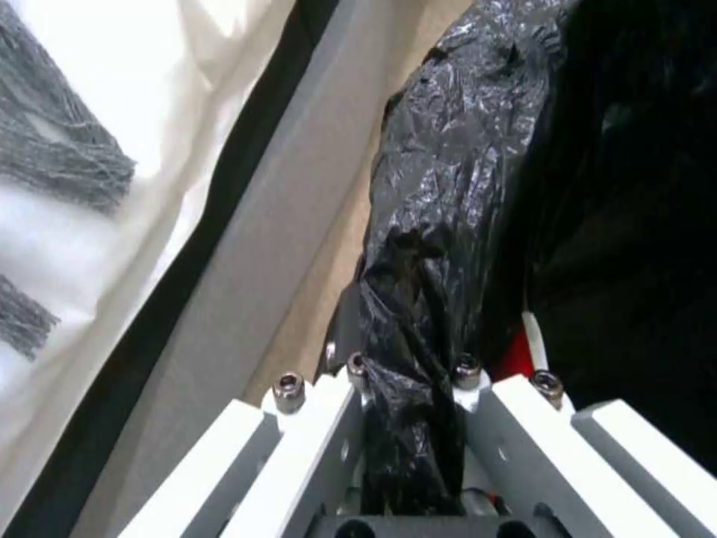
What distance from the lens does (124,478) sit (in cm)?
40.4

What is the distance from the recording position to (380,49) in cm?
73.7

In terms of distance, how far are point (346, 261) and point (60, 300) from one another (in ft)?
1.39

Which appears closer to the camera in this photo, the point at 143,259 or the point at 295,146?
the point at 143,259

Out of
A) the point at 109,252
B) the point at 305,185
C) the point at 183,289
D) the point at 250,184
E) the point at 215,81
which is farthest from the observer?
the point at 305,185

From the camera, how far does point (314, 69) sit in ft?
1.82

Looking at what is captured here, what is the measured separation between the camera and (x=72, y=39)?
210 millimetres

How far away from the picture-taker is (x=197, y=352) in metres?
0.45

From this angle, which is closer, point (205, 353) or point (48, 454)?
point (48, 454)

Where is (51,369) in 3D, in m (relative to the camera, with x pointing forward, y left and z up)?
(0.230, 0.197, -0.046)

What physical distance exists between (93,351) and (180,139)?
0.13 m

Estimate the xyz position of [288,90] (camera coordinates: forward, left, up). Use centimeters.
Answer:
(51.5, 10.2, 19.4)

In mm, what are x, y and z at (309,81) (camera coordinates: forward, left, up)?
(546, 77, 214)

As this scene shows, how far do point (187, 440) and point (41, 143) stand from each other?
349mm

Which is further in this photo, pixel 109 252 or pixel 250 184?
pixel 250 184

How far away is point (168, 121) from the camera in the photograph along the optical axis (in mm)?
272

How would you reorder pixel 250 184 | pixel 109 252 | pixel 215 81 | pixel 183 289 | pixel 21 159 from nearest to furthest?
pixel 21 159 → pixel 109 252 → pixel 215 81 → pixel 183 289 → pixel 250 184

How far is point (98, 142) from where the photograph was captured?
22.6 cm

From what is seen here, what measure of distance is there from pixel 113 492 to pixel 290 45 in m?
0.46

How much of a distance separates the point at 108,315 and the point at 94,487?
7.59 inches

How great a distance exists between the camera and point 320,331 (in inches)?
22.41

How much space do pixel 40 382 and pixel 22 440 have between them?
0.03 metres

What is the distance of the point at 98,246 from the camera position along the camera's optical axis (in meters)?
0.24
